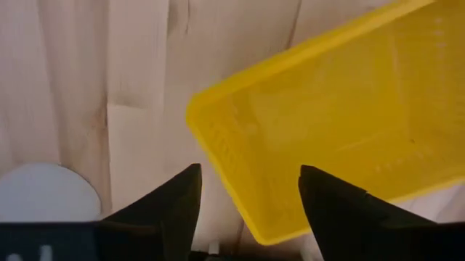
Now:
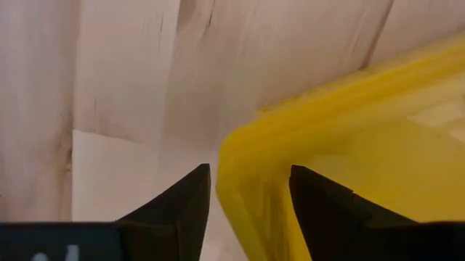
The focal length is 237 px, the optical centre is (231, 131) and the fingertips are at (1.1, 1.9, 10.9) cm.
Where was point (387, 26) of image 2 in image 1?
[298, 23]
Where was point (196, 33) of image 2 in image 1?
[179, 36]
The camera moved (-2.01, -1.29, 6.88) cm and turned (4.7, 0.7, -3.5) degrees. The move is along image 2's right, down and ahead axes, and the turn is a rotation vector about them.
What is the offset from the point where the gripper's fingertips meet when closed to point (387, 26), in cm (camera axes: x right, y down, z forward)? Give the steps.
Match in image 1: (298, 23)
Lens distortion: small
Corrected for the turn = (298, 23) rotated by (-4.7, -0.7, 3.5) degrees = (298, 50)
Shift in x = 298 - 387 = -89 px
Pixels from centre = 298 - 231 = 67 px
Depth = (focal length * move right - pixels from centre * move ahead) / shift = (237 * (-2.01) - 67 * 6.88) / (-89) = (-476.37 - 460.96) / (-89) = -937.33 / (-89) = 10.5 cm
Right of the camera ~ 7.1 cm
Down from the camera ~ -4.7 cm
Offset = (right, down, depth) - fingertips = (7.1, -4.7, 10.5) - (1.1, 1.9, 10.9) = (6.0, -6.6, -0.4) cm
If I closed now, would that point be between the fingertips? no
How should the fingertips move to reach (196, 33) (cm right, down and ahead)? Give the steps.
Match in image 1: (179, 36)
Lens distortion: small
Corrected for the turn = (179, 36) rotated by (-4.7, -0.7, 3.5) degrees = (183, 55)
Shift in y = 55 - 33 = 22 px
Pixels from centre = 55 - 131 = -76 px
Depth = (focal length * move down - pixels from centre * move ahead) / shift = (237 * (-1.29) - (-76) * 6.88) / 22 = (-305.73 - (-522.88)) / 22 = 217.15 / 22 = 9.9 cm
Right of the camera = (x - centre x) * depth / focal length = (196 - 231) * 9.9 / 237 = -1.5 cm
Down from the camera = (y - centre y) * depth / focal length = (33 - 131) * 9.9 / 237 = -4.1 cm
Offset = (right, down, depth) - fingertips = (-1.5, -4.1, 9.9) - (1.1, 1.9, 10.9) = (-2.6, -6.0, -1.0) cm
If I closed now, would that point be between the fingertips? no
